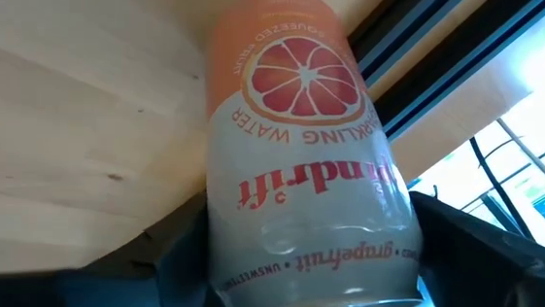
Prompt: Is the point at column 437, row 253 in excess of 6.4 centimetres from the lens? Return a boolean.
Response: True

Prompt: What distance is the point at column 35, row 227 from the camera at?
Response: From the lens, the point at column 35, row 227 is about 21.6 centimetres away.

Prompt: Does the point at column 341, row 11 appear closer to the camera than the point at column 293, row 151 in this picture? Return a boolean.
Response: False

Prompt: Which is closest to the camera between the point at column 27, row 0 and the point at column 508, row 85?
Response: Looking at the point at column 27, row 0 and the point at column 508, row 85, what sits nearer the lens is the point at column 27, row 0.

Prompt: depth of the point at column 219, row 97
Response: From where the picture was taken, the point at column 219, row 97 is about 10.6 centimetres away.

